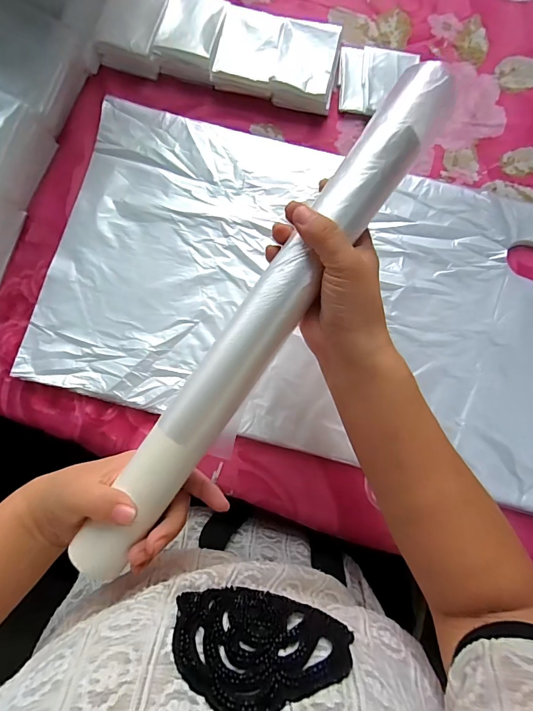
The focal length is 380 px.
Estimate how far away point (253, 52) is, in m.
0.401
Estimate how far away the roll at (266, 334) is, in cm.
25.5
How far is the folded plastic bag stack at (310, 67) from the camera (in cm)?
41.6
